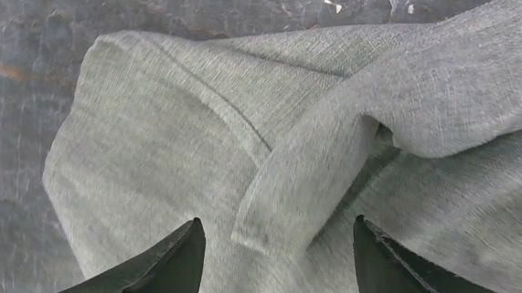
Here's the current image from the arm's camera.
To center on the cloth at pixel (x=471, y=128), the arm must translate right.
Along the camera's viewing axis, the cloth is 0.132 meters out.
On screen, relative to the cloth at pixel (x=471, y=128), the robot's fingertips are lower.
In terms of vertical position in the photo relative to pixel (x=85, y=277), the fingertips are further up.
